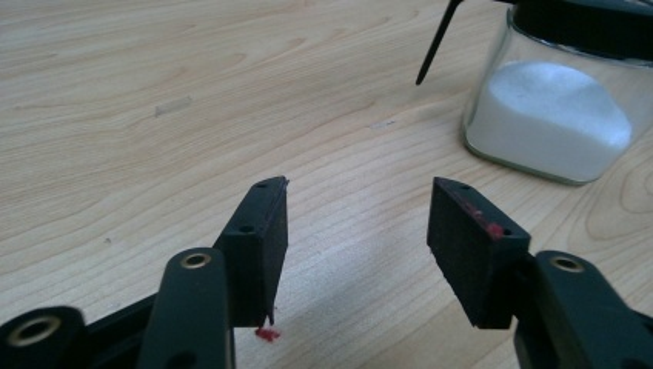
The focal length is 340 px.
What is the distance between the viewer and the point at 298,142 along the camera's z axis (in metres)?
0.185

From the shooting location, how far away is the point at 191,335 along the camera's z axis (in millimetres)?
49

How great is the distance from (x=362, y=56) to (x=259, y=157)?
12.5cm

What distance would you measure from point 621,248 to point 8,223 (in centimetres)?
27.0

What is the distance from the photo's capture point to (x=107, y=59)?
0.233 m

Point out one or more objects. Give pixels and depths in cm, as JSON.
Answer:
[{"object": "jar", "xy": [562, 116], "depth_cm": 14.8}]

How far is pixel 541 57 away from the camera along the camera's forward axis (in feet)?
0.443

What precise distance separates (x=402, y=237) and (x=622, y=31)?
10.8cm

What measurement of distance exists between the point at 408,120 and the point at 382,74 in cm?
5.1

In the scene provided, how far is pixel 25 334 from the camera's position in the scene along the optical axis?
0.052m

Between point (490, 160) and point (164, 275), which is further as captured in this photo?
point (490, 160)

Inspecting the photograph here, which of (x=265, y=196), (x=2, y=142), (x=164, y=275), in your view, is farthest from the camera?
(x=2, y=142)

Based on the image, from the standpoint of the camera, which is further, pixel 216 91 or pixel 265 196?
pixel 216 91

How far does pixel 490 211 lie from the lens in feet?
0.259

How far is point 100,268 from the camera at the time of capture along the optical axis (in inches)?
5.25

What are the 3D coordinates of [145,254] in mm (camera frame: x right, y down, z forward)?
(-75, 29, 138)

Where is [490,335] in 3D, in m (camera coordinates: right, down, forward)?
(0.060, 0.055, 0.121)

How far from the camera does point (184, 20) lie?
27.5 cm
